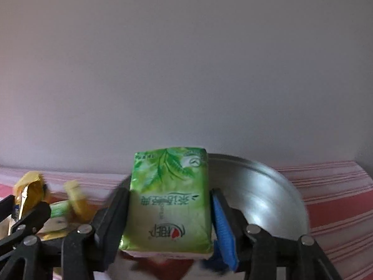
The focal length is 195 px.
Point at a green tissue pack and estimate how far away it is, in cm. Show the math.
Position in the image: (168, 202)
Endpoints: (129, 200), (209, 203)
Size in the image = sqrt((209 - 129)^2 + (203 - 200)^2) = 80 px
Physical size: about 4.5 cm
Distance = focal length * physical size / size in the image = 195 * 4.5 / 80 = 11.0 cm
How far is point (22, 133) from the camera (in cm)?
40.1
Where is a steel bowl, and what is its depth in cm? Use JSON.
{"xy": [274, 199], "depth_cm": 23.4}
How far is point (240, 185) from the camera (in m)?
0.27
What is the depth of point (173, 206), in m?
0.10
